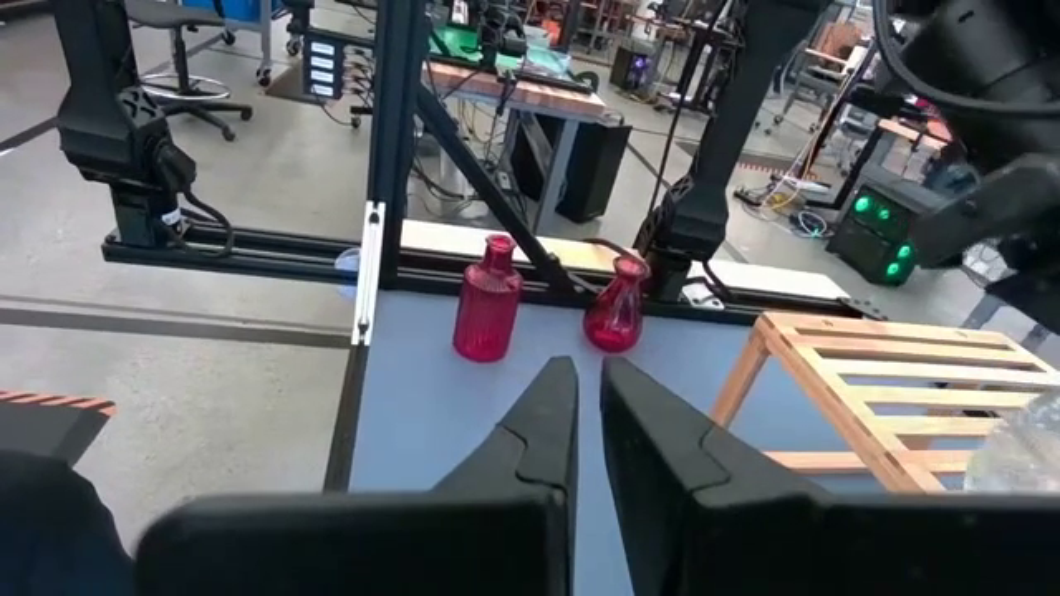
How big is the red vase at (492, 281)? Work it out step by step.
True size ≈ 12.8 cm
Edges: (477, 359), (501, 236)
Apparent size = √((501 − 477)² + (359 − 236)²) = 125 px
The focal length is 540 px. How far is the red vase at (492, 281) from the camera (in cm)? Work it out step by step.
Distance from the camera = focal length × true size ÷ apparent size = 540 × 12.8 ÷ 125 = 55.3 cm
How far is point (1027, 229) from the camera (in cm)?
19.6
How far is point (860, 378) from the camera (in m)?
0.384
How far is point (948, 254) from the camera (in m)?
0.213
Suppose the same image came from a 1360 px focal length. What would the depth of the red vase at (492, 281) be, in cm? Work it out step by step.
Distance from the camera = focal length × true size ÷ apparent size = 1360 × 12.8 ÷ 125 = 139.3 cm
